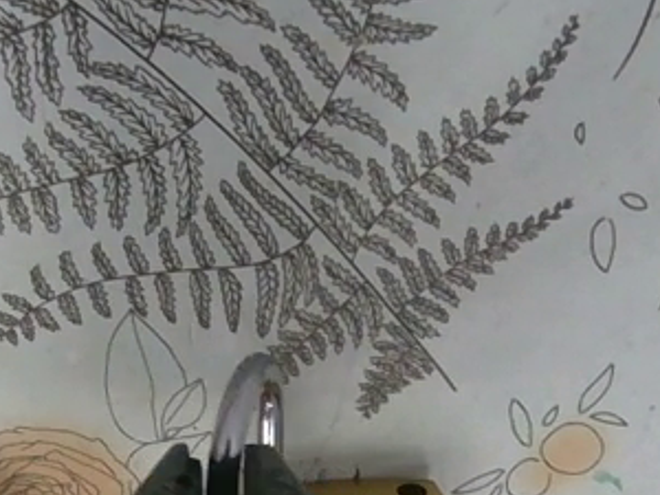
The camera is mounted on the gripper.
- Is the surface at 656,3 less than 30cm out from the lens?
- yes
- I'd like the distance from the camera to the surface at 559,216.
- about 15.9cm
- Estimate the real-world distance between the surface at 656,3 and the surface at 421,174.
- about 4.1cm
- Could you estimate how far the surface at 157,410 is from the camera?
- about 15.9cm
